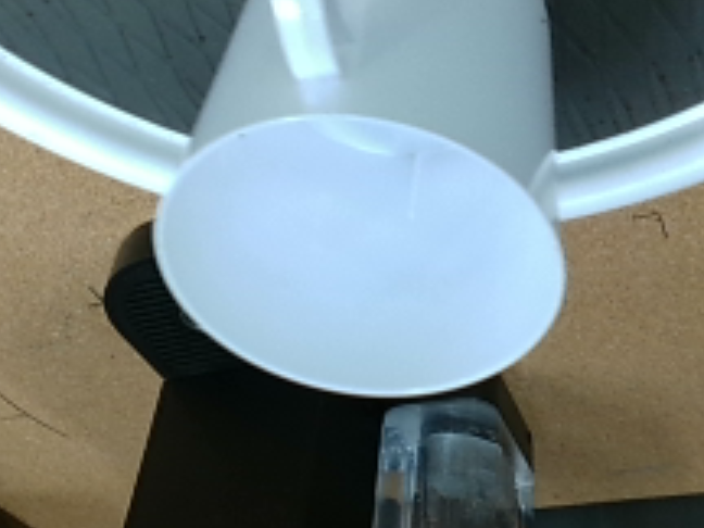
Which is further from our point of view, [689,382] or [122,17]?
[689,382]

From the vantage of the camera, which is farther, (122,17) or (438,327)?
(122,17)

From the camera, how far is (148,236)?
21.95 inches

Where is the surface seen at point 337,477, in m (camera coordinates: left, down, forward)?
(0.008, 0.124, 0.572)

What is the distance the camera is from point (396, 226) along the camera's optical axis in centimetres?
22.8

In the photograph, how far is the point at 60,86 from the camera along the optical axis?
25.9 cm

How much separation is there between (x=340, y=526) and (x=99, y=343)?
218 mm

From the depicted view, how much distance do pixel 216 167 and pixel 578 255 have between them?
1.291 feet

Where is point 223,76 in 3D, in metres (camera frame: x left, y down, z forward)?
(0.023, -0.033, 0.180)

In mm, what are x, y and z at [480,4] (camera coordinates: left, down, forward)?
(-23, -46, 181)

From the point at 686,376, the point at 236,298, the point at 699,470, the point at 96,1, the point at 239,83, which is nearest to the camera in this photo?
the point at 239,83

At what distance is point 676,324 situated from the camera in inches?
23.04

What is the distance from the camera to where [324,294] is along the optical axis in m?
0.214

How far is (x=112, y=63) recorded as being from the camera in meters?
0.253

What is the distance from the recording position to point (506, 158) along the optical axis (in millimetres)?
159

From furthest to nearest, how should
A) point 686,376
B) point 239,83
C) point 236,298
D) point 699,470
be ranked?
1. point 699,470
2. point 686,376
3. point 236,298
4. point 239,83

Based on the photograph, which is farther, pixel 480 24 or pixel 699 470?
pixel 699 470

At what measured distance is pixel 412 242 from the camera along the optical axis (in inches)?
8.83

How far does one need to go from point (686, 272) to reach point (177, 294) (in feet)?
1.385

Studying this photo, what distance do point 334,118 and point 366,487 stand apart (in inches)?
18.89

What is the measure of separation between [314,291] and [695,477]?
585 mm

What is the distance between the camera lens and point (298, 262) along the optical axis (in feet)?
0.704

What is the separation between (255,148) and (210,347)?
16.24 inches
